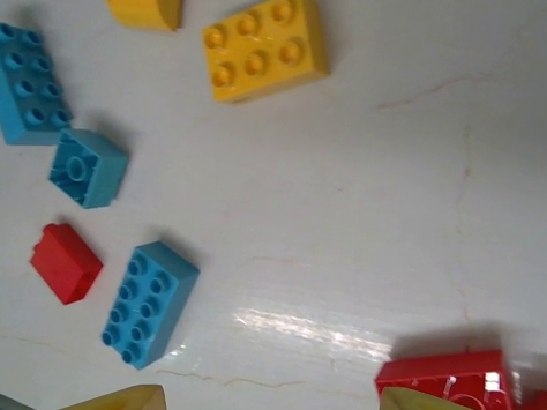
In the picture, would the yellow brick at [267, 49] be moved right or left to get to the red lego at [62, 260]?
left
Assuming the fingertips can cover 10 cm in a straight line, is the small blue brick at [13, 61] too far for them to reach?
yes
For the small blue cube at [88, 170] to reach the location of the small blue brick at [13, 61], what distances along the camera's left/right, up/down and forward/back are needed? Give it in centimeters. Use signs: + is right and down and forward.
(-4.1, -5.8, 0.0)
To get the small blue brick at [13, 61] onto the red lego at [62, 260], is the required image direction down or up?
down
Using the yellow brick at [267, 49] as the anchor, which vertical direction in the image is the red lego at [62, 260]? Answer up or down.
down
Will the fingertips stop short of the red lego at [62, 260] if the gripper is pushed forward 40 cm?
no
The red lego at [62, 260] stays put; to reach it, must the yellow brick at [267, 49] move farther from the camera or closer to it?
farther
